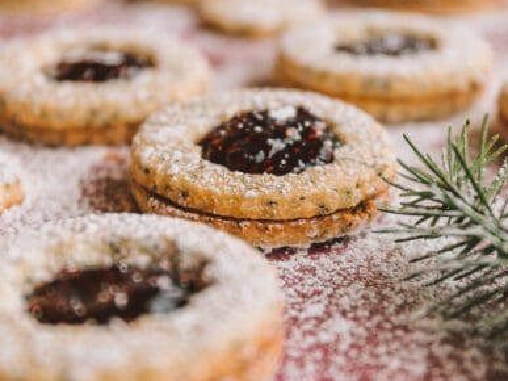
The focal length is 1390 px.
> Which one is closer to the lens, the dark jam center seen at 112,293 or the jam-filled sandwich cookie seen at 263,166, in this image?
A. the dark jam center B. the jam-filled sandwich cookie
A.
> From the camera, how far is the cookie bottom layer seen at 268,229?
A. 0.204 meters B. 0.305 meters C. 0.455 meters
B.
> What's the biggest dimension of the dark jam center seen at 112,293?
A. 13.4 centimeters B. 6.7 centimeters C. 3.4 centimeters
C.
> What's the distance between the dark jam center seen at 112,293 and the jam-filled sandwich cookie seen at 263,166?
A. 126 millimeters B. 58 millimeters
B.
